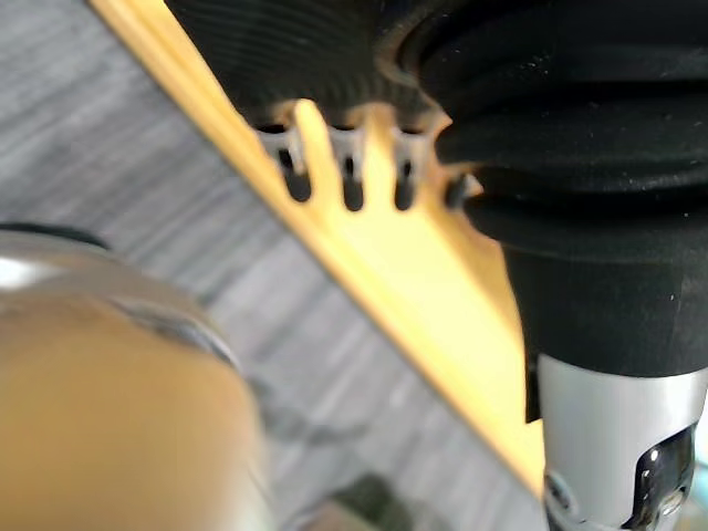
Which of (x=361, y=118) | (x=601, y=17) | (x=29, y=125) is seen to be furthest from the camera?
(x=29, y=125)

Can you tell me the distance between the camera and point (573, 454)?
0.094m

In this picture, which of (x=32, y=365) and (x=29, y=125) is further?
(x=29, y=125)

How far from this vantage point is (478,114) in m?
0.064

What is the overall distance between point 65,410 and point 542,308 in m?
0.106

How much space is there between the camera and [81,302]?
0.278 ft

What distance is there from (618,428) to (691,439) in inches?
0.70

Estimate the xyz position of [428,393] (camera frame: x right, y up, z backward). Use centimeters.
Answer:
(13.5, -24.6, -69.9)

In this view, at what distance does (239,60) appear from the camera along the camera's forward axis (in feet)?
0.278

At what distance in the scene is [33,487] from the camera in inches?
2.52

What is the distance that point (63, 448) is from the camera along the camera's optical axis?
68 mm

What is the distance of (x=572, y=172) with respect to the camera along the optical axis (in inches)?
2.12

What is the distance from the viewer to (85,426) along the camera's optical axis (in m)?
0.071

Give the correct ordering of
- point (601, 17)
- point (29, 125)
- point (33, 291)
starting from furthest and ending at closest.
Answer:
point (29, 125) → point (33, 291) → point (601, 17)

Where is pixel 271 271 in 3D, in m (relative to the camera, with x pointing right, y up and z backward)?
(-0.148, 0.006, -0.536)

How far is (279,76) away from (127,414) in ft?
0.298

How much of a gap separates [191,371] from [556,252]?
9.1cm

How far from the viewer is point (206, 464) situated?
83 millimetres

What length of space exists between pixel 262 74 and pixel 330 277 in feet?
1.650

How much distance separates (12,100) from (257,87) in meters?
0.492

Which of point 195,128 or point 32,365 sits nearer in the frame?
point 32,365

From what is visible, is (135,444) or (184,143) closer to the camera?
(135,444)

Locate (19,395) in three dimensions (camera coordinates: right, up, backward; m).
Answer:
(-0.072, -0.025, -0.069)
